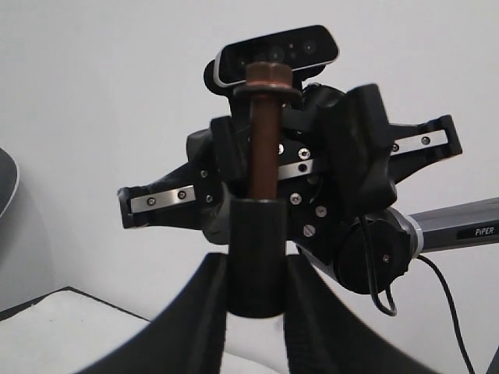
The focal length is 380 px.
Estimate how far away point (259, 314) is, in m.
0.10
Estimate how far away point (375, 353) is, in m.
0.07
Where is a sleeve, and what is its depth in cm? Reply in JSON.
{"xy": [255, 258], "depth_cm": 10.6}
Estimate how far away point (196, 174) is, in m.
0.19
